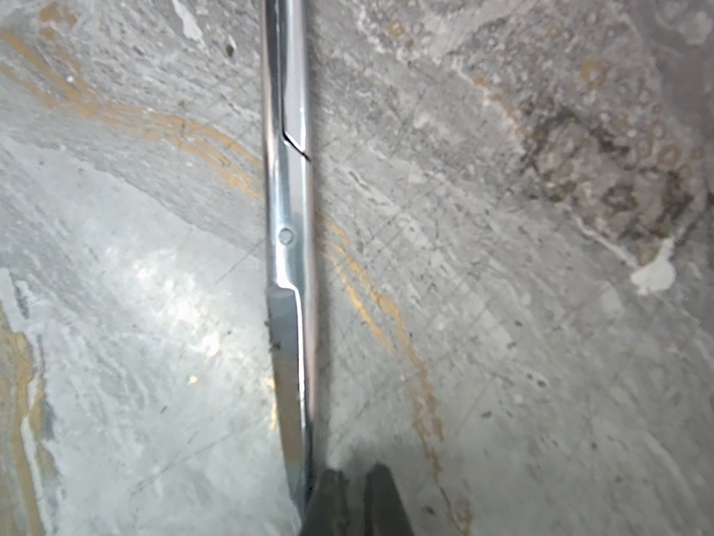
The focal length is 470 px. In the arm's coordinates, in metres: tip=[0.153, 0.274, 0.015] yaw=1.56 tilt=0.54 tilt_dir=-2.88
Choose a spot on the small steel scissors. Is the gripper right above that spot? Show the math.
Small steel scissors: at (289, 178)
Where the gripper would land: (348, 493)
Error right in the picture ≈ -0.014 m
Error up in the picture ≈ 0.061 m
Picture right, in the arm's axes = (cos(yaw), sin(yaw)) = (cos(1.56), sin(1.56)) = (0.011, 1.000)
Picture up, in the arm's axes = (-sin(yaw), cos(yaw)) = (-1.000, 0.011)
Move = error right × picture right + error up × picture up = -0.014 × (0.011, 1.000) + 0.061 × (-1.000, 0.011) = (-0.061, -0.013) m
Goal = tip + move = (0.153, 0.274) + (-0.061, -0.013) = (0.092, 0.261) m
Distance to move = √((-0.061)² + (-0.013)²) = 0.062 m
Lined up (within 0.02 m)? 0.062 ≥ 0.02, so no
